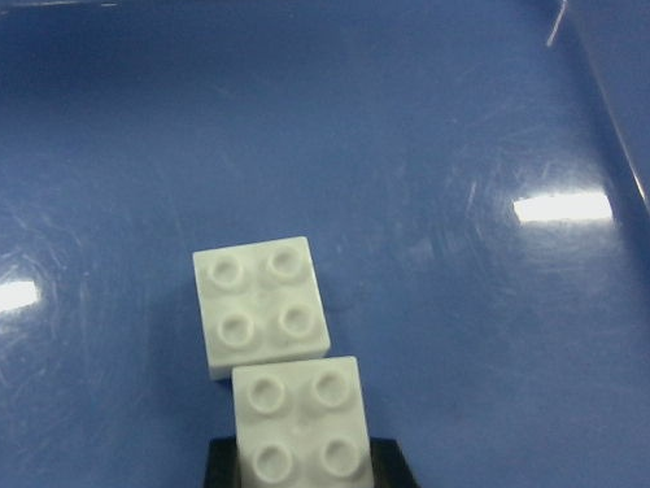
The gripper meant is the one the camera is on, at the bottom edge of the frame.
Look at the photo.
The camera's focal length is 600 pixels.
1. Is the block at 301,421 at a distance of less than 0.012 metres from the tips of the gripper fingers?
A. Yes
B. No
B
